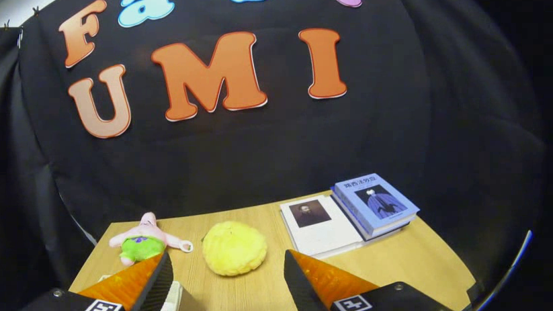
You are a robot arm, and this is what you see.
Q: What is the Euclidean distance between point (259, 246) and point (202, 121)?
(A) 15.5 cm (B) 27.7 cm (C) 49.4 cm (D) 88.3 cm
A: (C) 49.4 cm
Q: How far into the scene is point (298, 246), counting from the camera?
(A) 243.0 cm (B) 112.1 cm (C) 51.7 cm
A: (C) 51.7 cm
Q: Camera distance of point (201, 199)?
(A) 55.1 cm (B) 81.6 cm
A: (B) 81.6 cm
Q: depth from camera for point (112, 298)
(A) 11.7 cm (B) 6.2 cm
A: (B) 6.2 cm
